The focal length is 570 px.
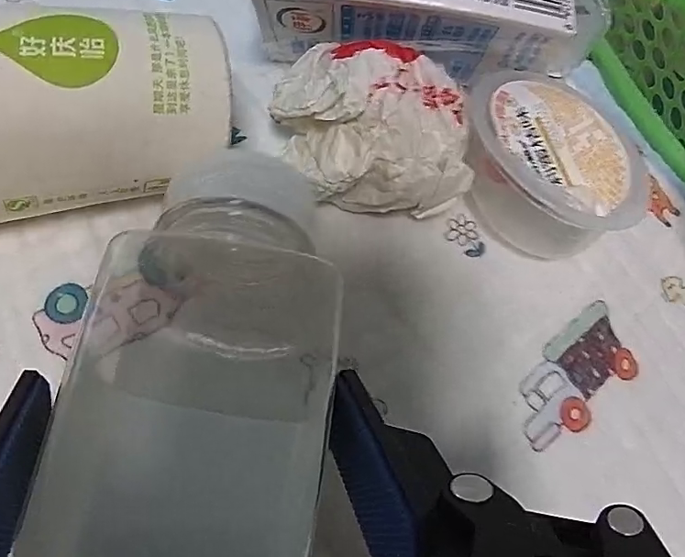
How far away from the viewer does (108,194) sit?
0.141m

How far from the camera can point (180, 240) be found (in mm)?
114

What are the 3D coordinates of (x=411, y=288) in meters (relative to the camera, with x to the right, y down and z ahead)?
(0.021, 0.003, 0.171)

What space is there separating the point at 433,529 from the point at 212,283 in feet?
0.208

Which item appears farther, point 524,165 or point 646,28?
point 646,28

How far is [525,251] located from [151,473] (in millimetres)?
141

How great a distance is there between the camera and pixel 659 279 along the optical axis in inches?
7.62

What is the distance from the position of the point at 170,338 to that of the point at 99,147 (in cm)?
5.6

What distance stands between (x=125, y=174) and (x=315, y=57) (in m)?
0.068

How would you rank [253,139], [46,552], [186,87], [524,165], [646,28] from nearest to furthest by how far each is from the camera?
[46,552] → [186,87] → [524,165] → [253,139] → [646,28]

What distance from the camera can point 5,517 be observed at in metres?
0.074

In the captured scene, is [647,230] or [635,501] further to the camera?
[647,230]

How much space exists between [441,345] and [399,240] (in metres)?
0.036

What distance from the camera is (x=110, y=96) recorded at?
121mm

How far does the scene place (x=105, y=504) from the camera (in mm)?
85

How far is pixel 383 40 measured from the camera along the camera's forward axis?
0.157 m

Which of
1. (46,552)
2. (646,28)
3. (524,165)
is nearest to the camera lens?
(46,552)

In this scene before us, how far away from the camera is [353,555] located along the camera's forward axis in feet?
0.425

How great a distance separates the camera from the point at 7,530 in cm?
7.5

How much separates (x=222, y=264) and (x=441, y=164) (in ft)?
0.250

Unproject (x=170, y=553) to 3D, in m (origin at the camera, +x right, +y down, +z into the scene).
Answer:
(-0.026, 0.046, 0.083)

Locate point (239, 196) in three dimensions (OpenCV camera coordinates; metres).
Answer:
(-0.023, -0.019, 0.127)
